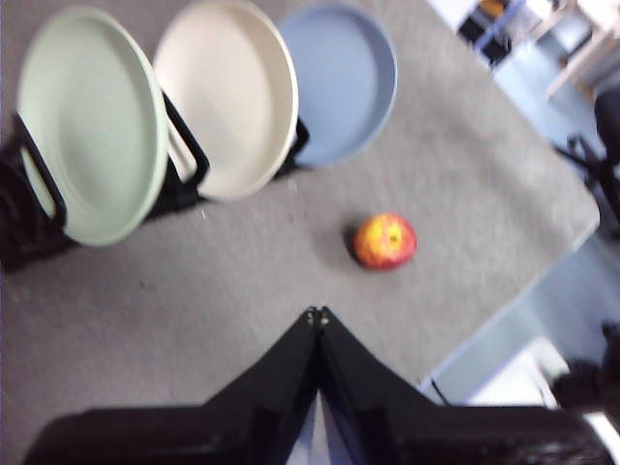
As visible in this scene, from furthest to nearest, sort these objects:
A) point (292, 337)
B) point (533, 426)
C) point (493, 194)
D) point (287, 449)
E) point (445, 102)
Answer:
point (445, 102), point (493, 194), point (292, 337), point (287, 449), point (533, 426)

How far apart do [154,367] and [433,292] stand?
0.362 meters

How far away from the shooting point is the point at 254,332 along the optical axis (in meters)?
0.462

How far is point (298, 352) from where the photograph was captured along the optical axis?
0.100 metres

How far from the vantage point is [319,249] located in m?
0.551

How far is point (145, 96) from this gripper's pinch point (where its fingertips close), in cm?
28.4

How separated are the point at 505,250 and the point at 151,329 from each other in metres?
0.530

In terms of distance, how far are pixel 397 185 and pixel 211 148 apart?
298 millimetres

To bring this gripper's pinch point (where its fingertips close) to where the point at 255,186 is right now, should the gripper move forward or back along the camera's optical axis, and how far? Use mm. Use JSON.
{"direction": "forward", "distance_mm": 300}

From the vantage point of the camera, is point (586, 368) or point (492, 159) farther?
point (492, 159)

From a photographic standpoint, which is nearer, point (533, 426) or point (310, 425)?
point (533, 426)

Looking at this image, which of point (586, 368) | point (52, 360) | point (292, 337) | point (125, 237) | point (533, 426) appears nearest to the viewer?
point (533, 426)

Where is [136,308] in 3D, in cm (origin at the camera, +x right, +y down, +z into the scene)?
(-17.6, 7.4, 43.0)

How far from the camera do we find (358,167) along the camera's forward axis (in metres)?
0.649

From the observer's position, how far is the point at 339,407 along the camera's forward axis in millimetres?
89

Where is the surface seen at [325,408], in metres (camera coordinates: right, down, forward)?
(0.002, 0.045, 0.112)

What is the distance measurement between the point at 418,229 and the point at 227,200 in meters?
0.281

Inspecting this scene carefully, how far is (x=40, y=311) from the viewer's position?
1.306 ft

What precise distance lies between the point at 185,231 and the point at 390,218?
0.239 meters

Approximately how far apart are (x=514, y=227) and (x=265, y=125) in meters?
0.483

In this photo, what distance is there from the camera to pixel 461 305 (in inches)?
23.75

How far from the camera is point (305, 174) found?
600 mm

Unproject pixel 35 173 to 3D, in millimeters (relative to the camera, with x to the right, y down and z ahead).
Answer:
(-277, -58, 434)

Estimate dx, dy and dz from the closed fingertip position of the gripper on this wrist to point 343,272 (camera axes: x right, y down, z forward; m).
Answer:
(0.033, 0.023, 0.417)

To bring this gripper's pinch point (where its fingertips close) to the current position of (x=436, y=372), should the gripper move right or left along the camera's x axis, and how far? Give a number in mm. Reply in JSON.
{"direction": "right", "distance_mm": 146}

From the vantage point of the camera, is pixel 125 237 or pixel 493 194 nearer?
pixel 125 237

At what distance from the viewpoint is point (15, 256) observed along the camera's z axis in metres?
0.397
